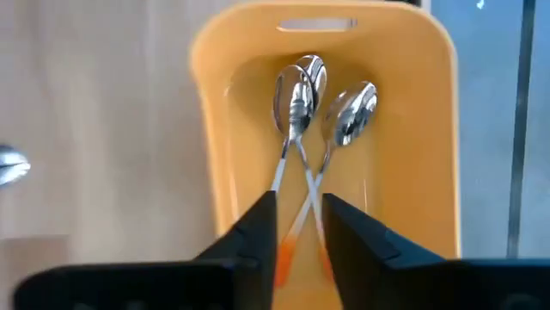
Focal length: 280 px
For the spoon at (352, 108) to line up with the gripper, a person would need to move it in this view to the left.
On the horizontal axis of the image, the orange tray at (392, 173) is positioned relative to the gripper on the right.
The way the spoon at (352, 108) must go, vertically in the frame, to land at the orange tray at (392, 173) is down.
